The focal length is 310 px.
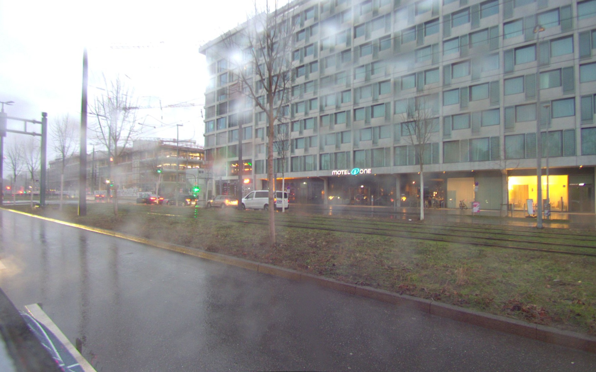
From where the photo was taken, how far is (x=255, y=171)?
55.8 metres

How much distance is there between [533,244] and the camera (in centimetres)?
784

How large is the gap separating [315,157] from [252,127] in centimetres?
1863

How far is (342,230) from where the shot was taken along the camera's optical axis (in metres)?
10.8

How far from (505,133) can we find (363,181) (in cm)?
1755

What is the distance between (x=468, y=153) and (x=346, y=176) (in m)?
15.8

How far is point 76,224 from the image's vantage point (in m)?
13.1

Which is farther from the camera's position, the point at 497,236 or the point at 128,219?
the point at 128,219

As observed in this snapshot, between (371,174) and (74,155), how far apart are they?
3162cm

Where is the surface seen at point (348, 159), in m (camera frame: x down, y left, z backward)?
(-3.37, -7.60, -42.86)

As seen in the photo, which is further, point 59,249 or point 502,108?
point 502,108

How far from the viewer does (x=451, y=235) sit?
9333mm

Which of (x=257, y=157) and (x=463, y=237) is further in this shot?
(x=257, y=157)

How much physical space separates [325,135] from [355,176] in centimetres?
760

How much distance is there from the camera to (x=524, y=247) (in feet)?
23.8

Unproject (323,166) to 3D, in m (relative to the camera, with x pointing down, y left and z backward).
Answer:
(-2.75, -4.53, -46.67)

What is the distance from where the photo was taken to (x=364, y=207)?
42.7 metres

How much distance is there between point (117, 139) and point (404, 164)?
31943 millimetres

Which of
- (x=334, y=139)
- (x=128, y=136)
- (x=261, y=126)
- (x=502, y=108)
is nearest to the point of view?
(x=128, y=136)

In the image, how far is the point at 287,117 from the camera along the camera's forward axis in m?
8.04

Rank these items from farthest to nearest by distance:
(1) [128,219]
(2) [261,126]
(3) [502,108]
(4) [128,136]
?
(2) [261,126] > (3) [502,108] > (1) [128,219] > (4) [128,136]

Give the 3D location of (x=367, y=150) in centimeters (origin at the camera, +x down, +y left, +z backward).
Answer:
(-445, -983, -4096)

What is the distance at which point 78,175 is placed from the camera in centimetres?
1734
